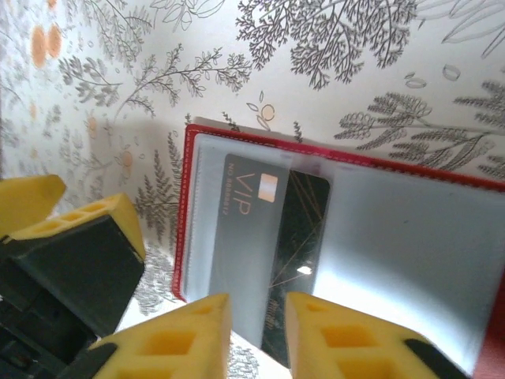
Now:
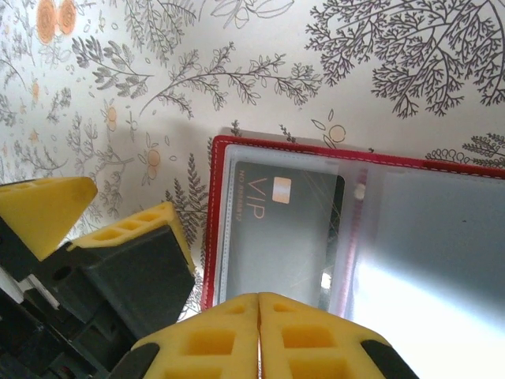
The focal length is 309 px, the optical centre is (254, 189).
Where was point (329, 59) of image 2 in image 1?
[255, 46]
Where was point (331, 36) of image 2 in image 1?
[256, 25]
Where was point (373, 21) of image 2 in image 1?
[287, 7]
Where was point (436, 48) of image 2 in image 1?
[338, 22]
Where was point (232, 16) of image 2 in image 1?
[179, 21]
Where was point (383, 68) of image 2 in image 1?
[298, 47]
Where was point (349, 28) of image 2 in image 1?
[269, 15]
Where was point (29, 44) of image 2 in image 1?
[27, 71]
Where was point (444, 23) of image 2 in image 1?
[341, 0]
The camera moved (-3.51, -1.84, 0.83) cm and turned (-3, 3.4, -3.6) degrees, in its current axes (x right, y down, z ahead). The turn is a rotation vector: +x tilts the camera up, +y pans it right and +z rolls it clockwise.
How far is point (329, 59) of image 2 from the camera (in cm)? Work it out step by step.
Match in image 1: (255, 46)
Lens distortion: small
Corrected for the turn = (255, 46) rotated by (3, -3.4, 3.6) degrees = (246, 26)
Shift in x = 246 - 329 = -83 px
Pixels from centre = 246 - 254 = -8 px
Depth = (focal length * move right - pixels from centre * move ahead) / shift = (309 * (-3.51) - (-8) * 0.83) / (-83) = (-1084.59 - (-6.64)) / (-83) = -1077.95 / (-83) = 13.0 cm
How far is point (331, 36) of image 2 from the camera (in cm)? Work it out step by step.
Match in image 1: (256, 25)
Lens distortion: small
Corrected for the turn = (256, 25) rotated by (3, -3.4, 3.6) degrees = (249, 3)
Shift in x = 249 - 331 = -82 px
Pixels from centre = 249 - 254 = -5 px
Depth = (focal length * move right - pixels from centre * move ahead) / shift = (309 * (-3.51) - (-5) * 0.83) / (-82) = (-1084.59 - (-4.15)) / (-82) = -1080.44 / (-82) = 13.2 cm
